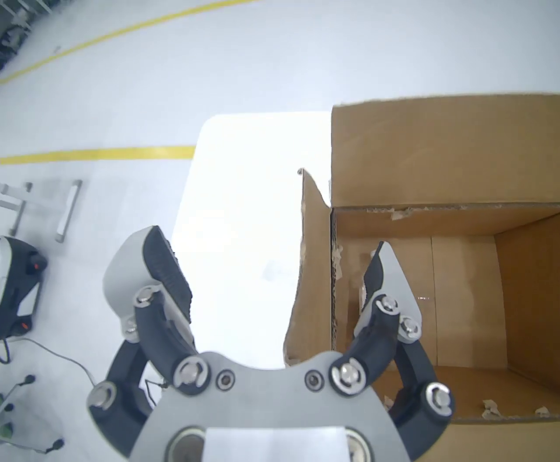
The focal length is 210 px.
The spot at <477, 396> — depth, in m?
Around 0.222 metres.
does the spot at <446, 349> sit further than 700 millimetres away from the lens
No
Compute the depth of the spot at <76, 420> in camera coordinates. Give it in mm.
It's about 1115 millimetres away.
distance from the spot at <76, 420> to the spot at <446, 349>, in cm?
193.2 centimetres or so.
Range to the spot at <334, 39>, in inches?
It's roughly 49.8 inches from the lens.
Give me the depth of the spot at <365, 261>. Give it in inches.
Somewhere near 15.3 inches.
